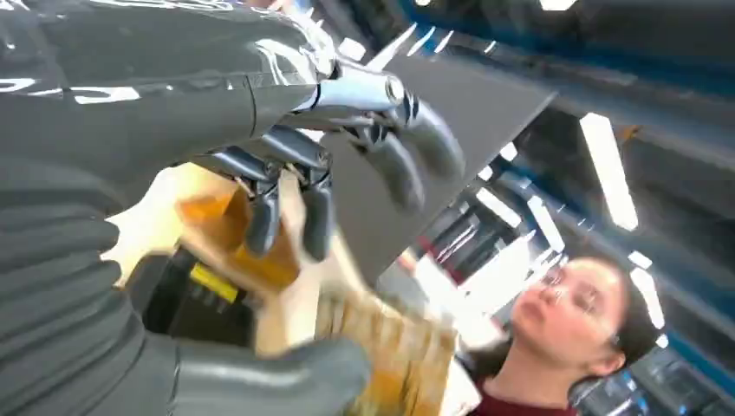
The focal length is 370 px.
The depth of pixel (x=627, y=347) is 54.2 cm.
The camera sees pixel (x=476, y=169) at a depth of 37.2 cm.
Pixel (x=339, y=246) has a depth from the camera of 44.6 cm.
Seen from the camera, pixel (x=202, y=328) lies at a depth of 46.2 cm.
Pixel (x=357, y=253) and pixel (x=339, y=246) sit about 3.1 cm from each other.
In this image, the depth of pixel (x=357, y=253) is roughly 42.6 cm.
